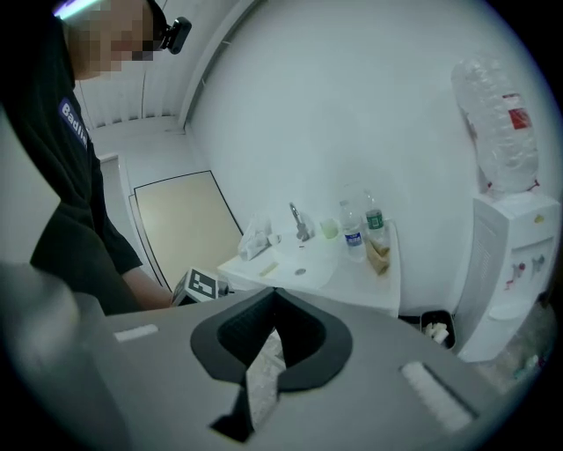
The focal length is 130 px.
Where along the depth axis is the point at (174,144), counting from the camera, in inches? 58.4in
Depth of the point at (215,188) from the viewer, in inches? 58.9in
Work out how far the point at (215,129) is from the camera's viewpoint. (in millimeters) 1197mm
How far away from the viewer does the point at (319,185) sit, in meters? 0.739m
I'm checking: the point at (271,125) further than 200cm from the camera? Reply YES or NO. NO
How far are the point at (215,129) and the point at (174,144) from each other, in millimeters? 894mm
